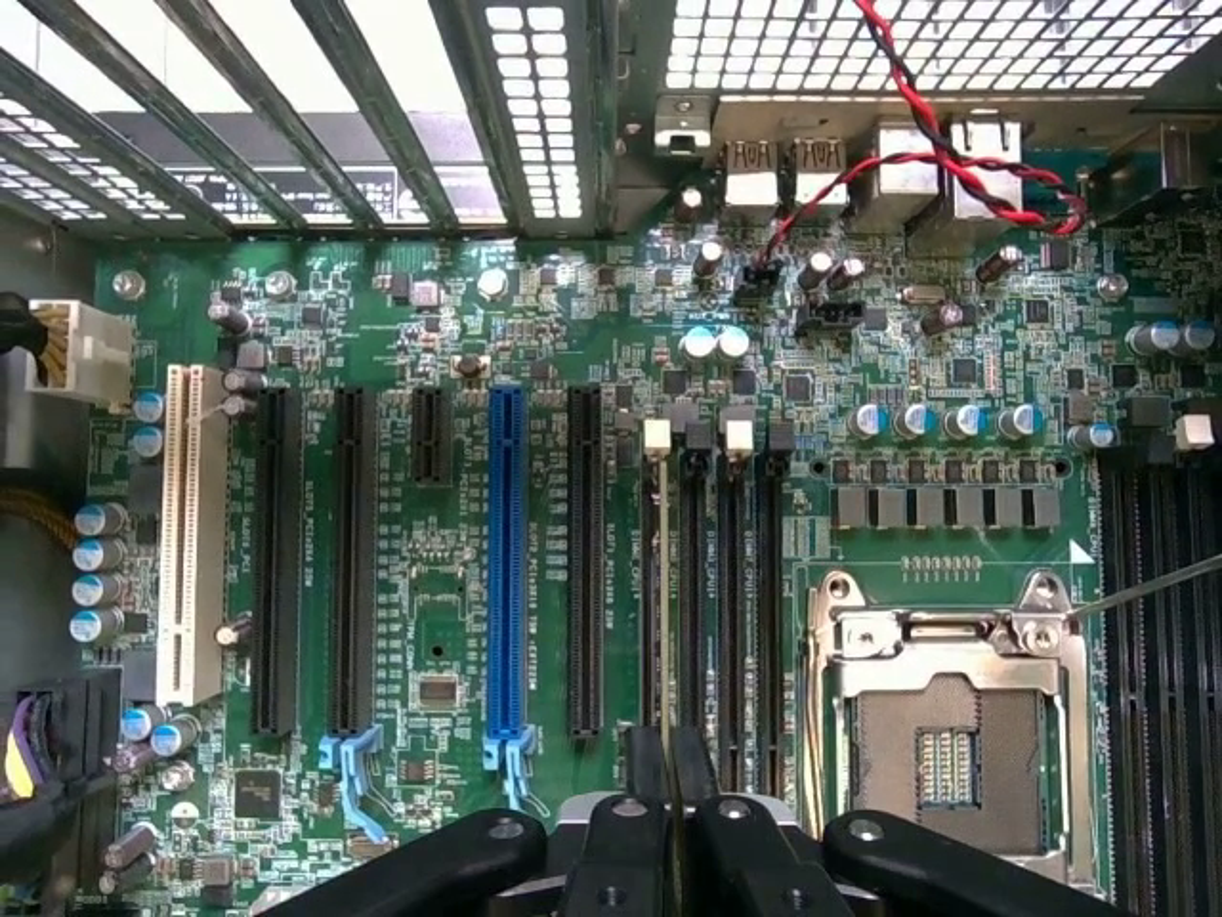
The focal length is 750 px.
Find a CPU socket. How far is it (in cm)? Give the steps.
Pixel: (946, 738)
Edges: (812, 731), (1089, 728)
Span in the image = √((1089 - 812)² + (731 - 728)²) = 277 px
Physical span ≈ 7.4 cm
Distance = focal length × physical span / span in the image = 750 × 7.4 / 277 = 20.0 cm
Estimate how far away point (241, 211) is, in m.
0.202
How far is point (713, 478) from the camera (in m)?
0.202
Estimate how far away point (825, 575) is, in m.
0.202
